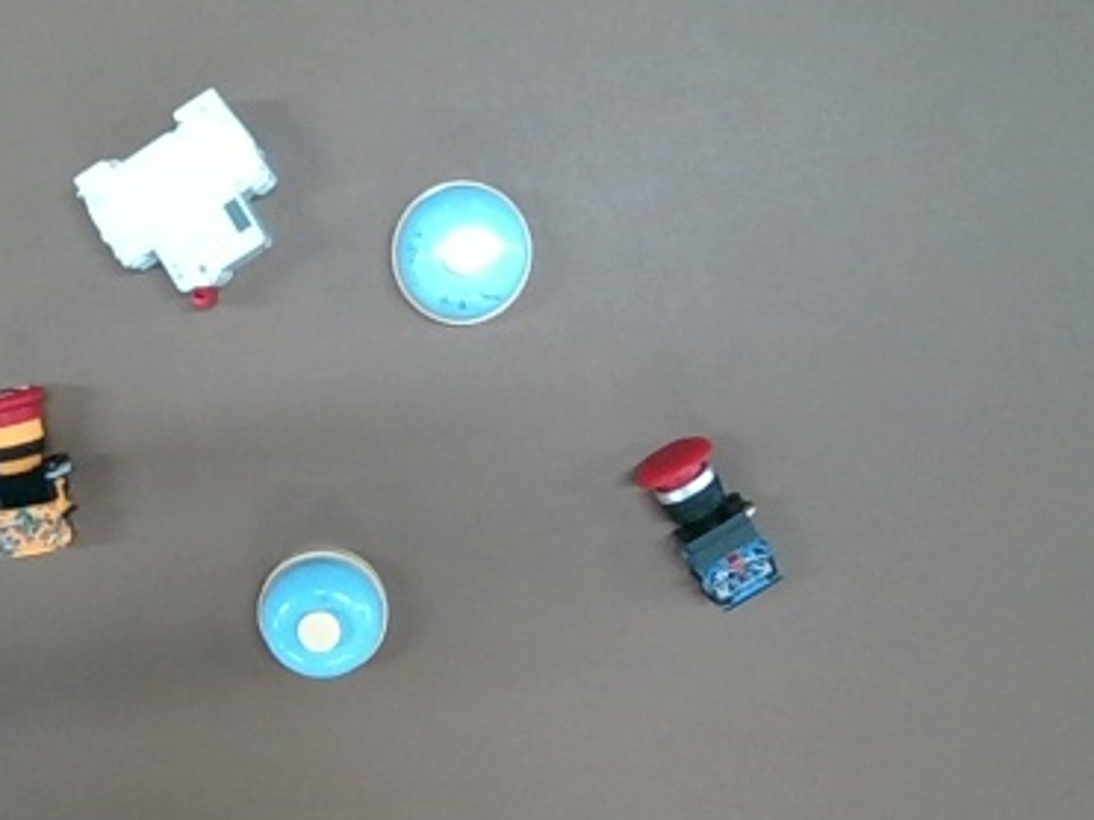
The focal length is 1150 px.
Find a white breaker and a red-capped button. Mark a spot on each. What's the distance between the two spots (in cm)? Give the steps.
White breaker: pixel (178, 193), depth ≈ 49.5 cm
Red-capped button: pixel (718, 523), depth ≈ 53.5 cm
Gap across the image ≈ 28.3 cm
Depth gap = 53.5 - 49.5 = 4.0 cm
Total distance = √(gap across the image² + depth gap²) = √(28.3² + 4.0²) = 28.6 cm
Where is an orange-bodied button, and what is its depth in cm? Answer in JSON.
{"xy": [19, 476], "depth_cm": 53.2}
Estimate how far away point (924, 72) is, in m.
0.51
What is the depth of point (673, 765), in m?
0.59
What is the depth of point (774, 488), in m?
0.56
